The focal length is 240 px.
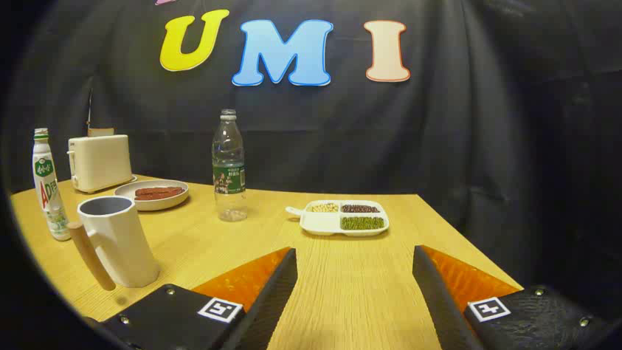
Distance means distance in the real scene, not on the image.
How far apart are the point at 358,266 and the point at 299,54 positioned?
0.740 meters

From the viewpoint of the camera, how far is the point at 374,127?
75.3 centimetres

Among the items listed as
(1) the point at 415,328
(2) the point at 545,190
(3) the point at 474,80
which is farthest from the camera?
(3) the point at 474,80

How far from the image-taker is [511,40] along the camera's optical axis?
456mm

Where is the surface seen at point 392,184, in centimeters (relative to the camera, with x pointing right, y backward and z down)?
(27.3, -78.8, 3.9)

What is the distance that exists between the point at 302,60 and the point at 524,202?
2.965 feet

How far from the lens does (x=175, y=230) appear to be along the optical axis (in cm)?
37.9

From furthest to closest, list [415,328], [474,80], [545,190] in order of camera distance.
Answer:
1. [474,80]
2. [545,190]
3. [415,328]

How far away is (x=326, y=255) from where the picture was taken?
1.063ft

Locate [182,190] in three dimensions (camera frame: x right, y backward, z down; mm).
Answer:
(-331, -557, 52)

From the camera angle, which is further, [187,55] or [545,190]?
[187,55]

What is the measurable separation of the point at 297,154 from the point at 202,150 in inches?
13.60

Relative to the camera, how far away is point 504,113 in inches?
21.66

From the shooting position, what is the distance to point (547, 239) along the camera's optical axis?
0.458 metres

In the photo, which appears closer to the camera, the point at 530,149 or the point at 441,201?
the point at 530,149

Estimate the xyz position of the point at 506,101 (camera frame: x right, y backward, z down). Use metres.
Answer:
(0.598, -0.538, -0.258)

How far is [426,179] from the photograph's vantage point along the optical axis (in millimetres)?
755

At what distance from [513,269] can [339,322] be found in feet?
2.594

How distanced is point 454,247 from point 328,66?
0.699 metres

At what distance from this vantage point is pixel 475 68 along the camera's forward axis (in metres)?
0.597

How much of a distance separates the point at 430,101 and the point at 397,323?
75.9 cm

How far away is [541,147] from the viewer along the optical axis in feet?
1.527

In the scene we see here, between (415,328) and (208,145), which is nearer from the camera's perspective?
(415,328)
